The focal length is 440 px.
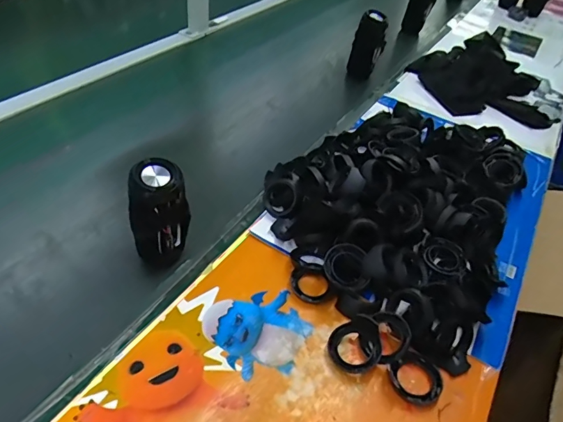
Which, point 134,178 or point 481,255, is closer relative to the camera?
point 134,178

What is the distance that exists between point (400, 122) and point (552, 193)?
388 millimetres

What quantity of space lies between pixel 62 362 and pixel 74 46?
1.50m

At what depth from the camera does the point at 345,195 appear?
64.3 cm

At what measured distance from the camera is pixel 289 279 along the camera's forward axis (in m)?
0.59

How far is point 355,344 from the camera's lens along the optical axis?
53.3cm

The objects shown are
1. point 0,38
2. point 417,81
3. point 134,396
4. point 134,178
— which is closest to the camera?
point 134,396

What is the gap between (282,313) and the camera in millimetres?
552

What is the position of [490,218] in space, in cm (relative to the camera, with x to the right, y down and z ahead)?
(32.4, 1.1, 67.7)

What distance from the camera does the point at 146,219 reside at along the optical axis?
536 millimetres

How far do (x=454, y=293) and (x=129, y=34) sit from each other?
1.72m

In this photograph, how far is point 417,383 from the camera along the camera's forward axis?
509 mm

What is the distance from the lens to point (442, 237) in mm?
635

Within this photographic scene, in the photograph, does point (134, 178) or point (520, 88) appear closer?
point (134, 178)

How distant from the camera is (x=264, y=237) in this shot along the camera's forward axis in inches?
25.33

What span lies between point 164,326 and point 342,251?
9.59 inches

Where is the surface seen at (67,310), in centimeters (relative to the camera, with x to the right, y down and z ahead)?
(-25.6, 11.9, 52.4)

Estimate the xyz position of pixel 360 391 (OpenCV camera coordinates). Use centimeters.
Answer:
(8.9, 20.3, 49.4)

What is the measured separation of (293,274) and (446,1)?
1.74m

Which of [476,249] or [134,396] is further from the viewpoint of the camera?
[476,249]

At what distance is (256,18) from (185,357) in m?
1.02

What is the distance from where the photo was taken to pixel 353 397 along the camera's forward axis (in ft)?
1.60

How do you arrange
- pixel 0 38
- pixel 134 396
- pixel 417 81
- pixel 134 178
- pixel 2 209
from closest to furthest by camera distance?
pixel 134 396, pixel 134 178, pixel 2 209, pixel 417 81, pixel 0 38
